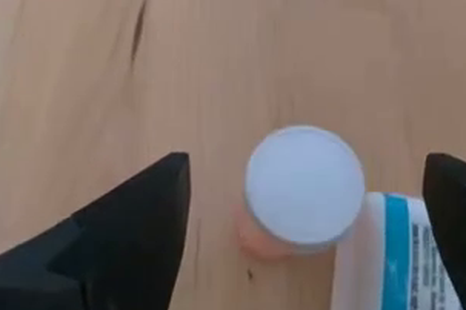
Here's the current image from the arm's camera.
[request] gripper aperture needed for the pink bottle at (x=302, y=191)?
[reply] 0.024 meters
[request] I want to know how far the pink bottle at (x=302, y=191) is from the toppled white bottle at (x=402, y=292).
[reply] 0.041 meters
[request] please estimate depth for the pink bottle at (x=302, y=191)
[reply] 0.105 meters
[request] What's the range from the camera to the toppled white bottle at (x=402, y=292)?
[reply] 0.121 meters
